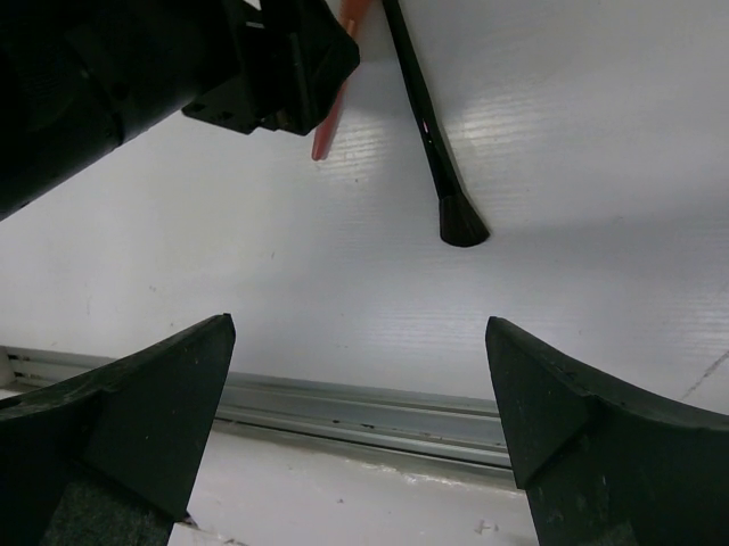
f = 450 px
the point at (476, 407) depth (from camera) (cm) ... 31
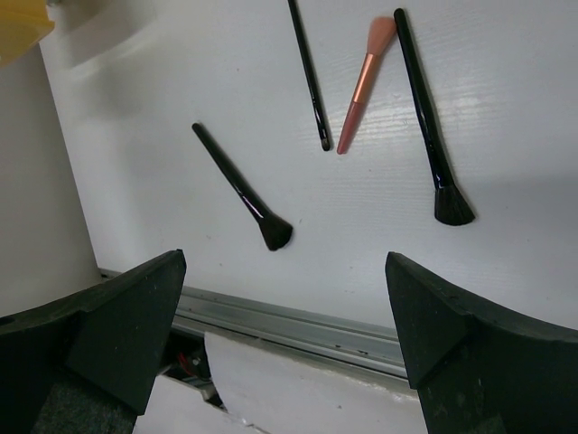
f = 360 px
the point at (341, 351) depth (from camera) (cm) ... 40
